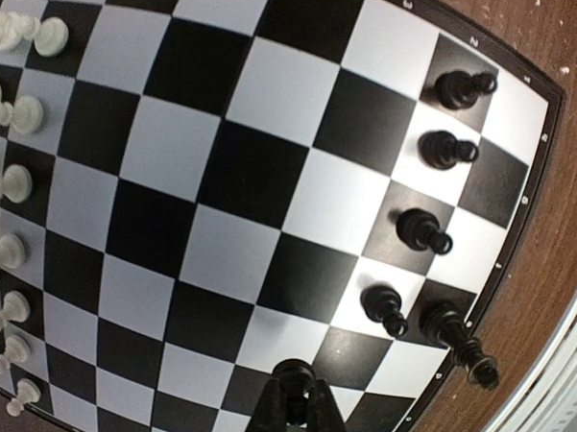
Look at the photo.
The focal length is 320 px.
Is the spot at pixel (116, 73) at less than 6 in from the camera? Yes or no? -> Yes
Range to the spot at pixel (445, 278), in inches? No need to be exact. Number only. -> 5
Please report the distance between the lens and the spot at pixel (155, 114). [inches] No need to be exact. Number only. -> 4
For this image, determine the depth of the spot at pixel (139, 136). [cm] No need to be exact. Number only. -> 11
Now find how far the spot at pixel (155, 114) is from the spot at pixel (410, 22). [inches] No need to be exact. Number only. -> 4
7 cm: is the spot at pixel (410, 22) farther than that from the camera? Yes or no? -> Yes
